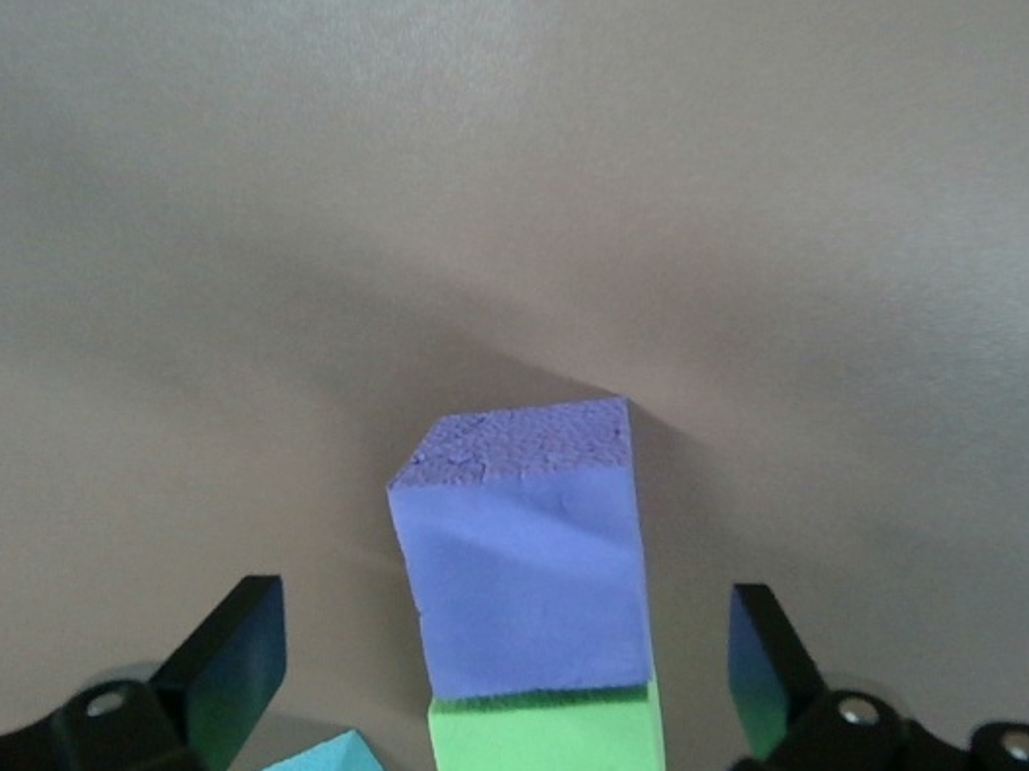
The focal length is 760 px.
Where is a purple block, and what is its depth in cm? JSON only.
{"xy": [513, 503], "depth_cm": 18.9}
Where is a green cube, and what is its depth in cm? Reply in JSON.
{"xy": [538, 742], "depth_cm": 20.2}
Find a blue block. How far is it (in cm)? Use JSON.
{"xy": [339, 768], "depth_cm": 26.2}
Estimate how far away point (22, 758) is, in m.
0.100
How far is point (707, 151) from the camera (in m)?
0.221
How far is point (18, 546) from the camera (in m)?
0.271
